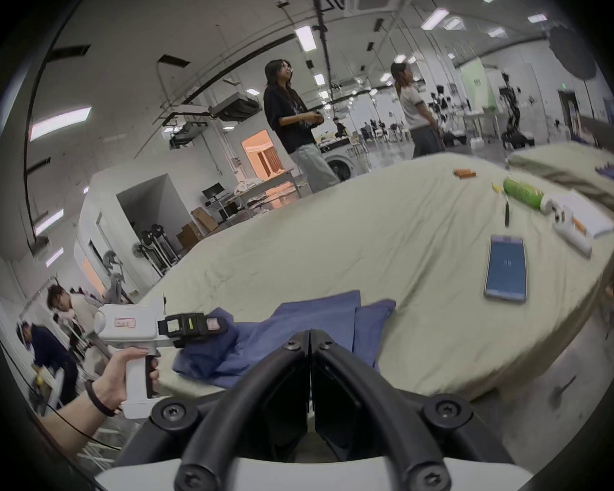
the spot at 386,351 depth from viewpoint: 22 centimetres
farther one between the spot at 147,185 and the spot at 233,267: the spot at 147,185
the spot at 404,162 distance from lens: 103 centimetres
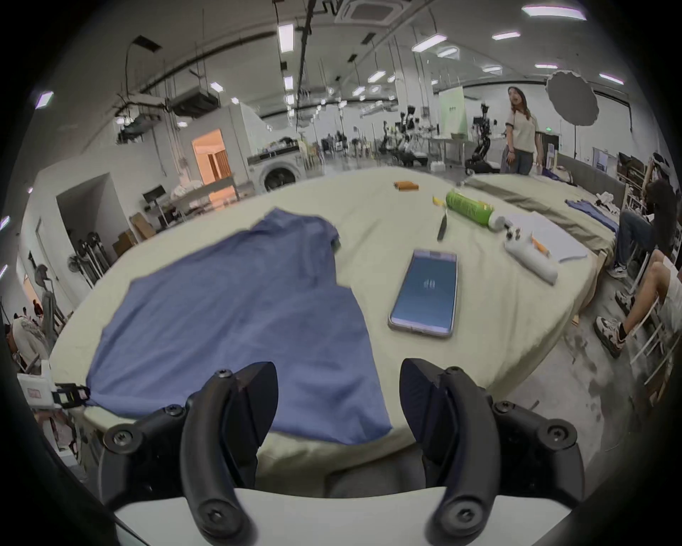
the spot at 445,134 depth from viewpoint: 409 centimetres
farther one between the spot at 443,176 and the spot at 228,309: the spot at 443,176
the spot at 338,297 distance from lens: 25 centimetres
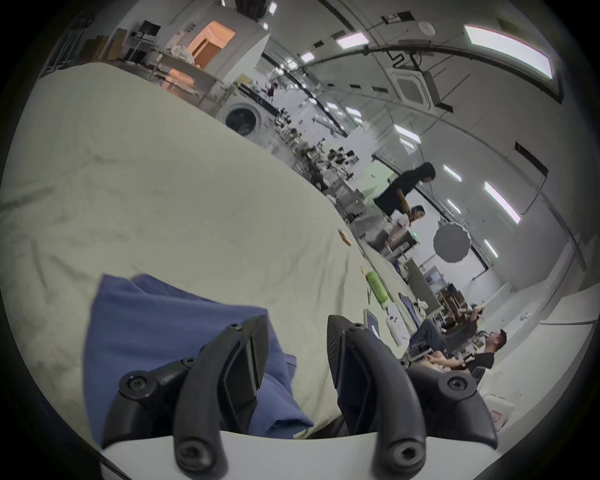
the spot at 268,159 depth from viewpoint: 88 centimetres
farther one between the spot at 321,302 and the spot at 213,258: the spot at 321,302
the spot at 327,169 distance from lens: 505 centimetres
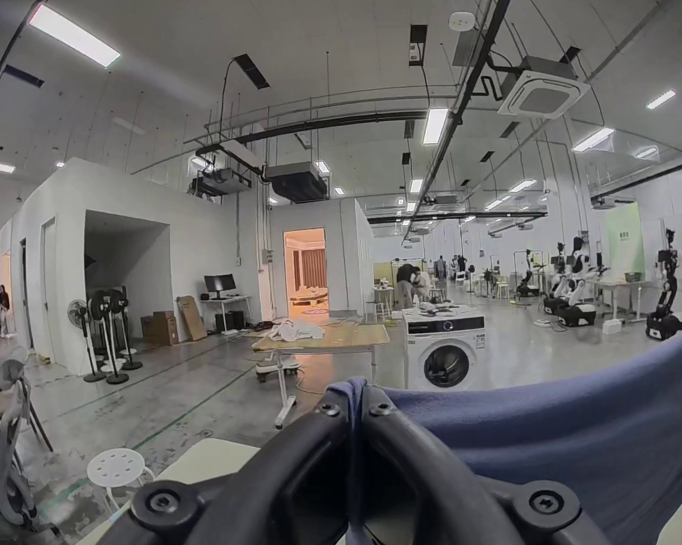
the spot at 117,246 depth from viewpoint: 499 centimetres
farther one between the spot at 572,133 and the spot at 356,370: the spot at 572,133
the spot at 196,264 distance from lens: 552 centimetres
